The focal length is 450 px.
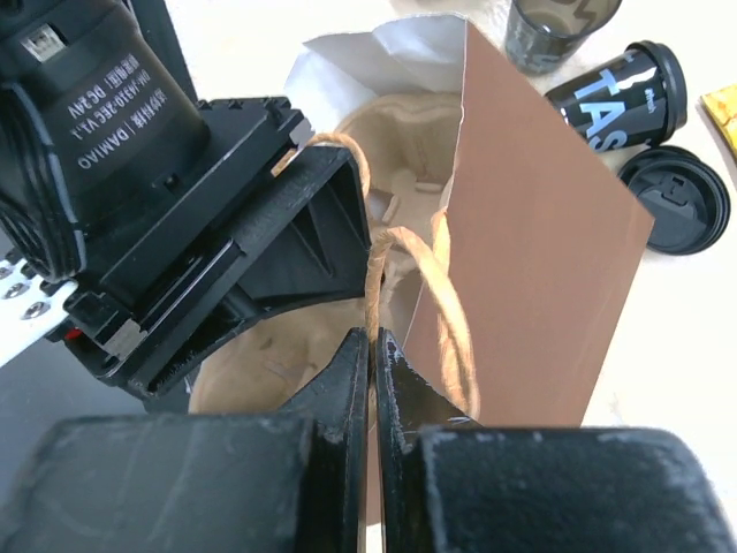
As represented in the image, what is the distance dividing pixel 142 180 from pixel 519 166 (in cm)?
14.9

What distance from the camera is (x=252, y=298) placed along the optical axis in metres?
0.153

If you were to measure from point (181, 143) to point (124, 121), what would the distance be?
1.6 centimetres

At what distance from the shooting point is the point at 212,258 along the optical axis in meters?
0.128

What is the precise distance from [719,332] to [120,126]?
0.506m

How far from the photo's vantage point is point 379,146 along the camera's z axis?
0.857 ft

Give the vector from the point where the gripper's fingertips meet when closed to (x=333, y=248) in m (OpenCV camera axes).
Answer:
(-0.016, -0.032, 0.034)

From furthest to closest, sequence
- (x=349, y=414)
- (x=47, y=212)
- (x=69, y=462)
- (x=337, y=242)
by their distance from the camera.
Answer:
(x=337, y=242) > (x=47, y=212) > (x=349, y=414) > (x=69, y=462)

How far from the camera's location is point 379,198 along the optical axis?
0.291 metres

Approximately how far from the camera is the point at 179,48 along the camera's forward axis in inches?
18.78

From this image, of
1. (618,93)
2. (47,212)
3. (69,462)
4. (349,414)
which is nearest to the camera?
(69,462)

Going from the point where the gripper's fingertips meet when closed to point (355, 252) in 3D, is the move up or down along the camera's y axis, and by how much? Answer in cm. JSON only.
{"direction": "up", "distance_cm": 3.1}

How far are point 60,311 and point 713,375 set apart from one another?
1.675 ft

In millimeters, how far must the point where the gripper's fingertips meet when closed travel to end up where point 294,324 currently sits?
110

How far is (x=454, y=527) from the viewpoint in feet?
0.096

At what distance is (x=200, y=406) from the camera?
0.228m

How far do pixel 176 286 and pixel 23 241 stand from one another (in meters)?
0.041

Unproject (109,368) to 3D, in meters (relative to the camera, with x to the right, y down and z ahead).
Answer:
(-0.068, 0.022, 0.115)

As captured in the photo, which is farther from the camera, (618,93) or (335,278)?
(618,93)

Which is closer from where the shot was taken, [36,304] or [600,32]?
[36,304]

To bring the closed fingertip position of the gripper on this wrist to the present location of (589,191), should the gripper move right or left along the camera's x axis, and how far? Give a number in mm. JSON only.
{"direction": "right", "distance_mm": 113}

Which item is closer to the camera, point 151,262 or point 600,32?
point 151,262

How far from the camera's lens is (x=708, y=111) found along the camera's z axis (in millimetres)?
435

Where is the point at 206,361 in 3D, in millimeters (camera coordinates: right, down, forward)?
(-89, 41, 236)

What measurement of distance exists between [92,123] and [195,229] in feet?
0.112

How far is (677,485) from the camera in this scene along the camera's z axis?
0.031 meters

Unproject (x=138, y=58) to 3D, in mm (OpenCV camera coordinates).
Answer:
(-61, -58, 115)
